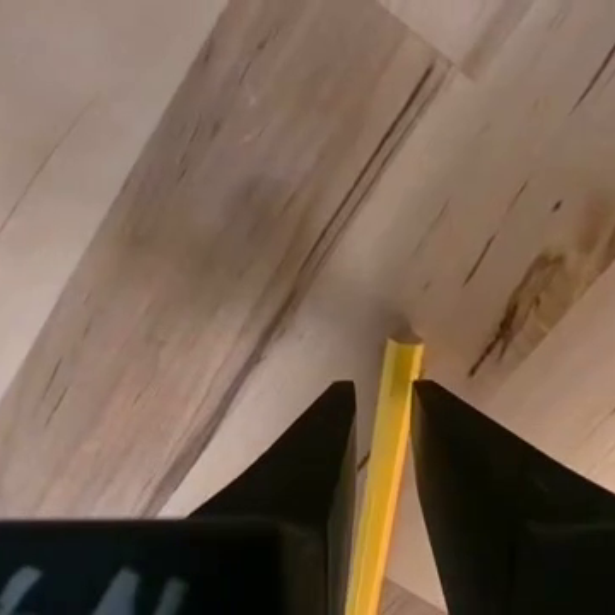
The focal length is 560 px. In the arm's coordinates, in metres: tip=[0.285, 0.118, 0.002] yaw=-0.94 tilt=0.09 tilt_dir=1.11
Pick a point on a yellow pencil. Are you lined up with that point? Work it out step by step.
Yellow pencil: at (385, 427)
Spot straight below the gripper: (387, 379)
Offset right in the image ~ -0.001 m
Offset up in the image ~ -0.012 m
Image right, in the arm's axes = (cos(yaw), sin(yaw)) = (cos(-0.94), sin(-0.94)) = (0.590, -0.808)
Image up, in the arm's axes = (-sin(yaw), cos(yaw)) = (0.808, 0.590)
Move = offset right * image right + offset up * image up = -0.001 * (0.590, -0.808) + (-0.012) * (0.808, 0.590) = (-0.010, -0.006) m
Goal = tip + move = (0.285, 0.118) + (-0.010, -0.006) = (0.275, 0.112) m
Distance to move = sqrt((-0.010)**2 + (-0.006)**2) = 0.012 m
Lined up (within 0.02 m)? 0.012 < 0.02, so yes
